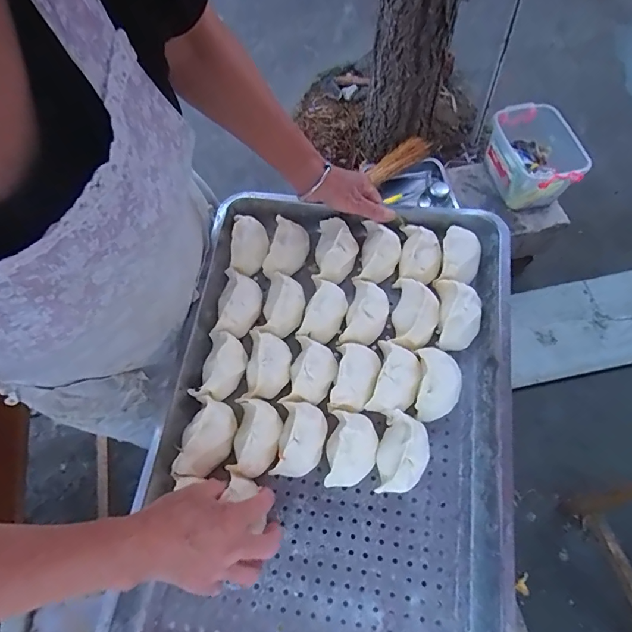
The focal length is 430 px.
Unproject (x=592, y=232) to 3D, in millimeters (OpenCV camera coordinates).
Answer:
(941, -283, 1461)

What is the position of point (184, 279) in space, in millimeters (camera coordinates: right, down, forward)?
(-154, -43, 501)

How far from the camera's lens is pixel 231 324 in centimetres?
55.0

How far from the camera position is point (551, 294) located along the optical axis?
4.712ft

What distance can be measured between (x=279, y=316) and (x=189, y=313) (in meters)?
0.114

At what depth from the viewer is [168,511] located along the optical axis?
1.304 ft

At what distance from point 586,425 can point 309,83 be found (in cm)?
153.7

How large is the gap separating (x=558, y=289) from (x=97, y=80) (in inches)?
60.34

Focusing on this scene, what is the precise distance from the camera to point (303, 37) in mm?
1728

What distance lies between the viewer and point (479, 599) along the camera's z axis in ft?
1.423

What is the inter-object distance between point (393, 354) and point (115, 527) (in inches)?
12.95

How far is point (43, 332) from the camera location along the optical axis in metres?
0.278

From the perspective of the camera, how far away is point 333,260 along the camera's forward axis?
1.857 ft

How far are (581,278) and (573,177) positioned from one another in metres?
0.410

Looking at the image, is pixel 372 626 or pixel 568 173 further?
pixel 568 173

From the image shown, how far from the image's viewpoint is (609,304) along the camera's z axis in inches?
55.37

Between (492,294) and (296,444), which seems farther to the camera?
(492,294)

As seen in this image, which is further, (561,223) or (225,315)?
(561,223)

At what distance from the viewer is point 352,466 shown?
47.2cm

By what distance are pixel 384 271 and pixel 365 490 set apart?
278 mm

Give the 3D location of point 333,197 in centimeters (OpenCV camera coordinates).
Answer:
(2.3, -15.2, 55.3)

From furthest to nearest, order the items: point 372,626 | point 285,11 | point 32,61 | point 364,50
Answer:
point 285,11, point 364,50, point 372,626, point 32,61

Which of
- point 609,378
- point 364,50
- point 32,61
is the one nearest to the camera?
point 32,61
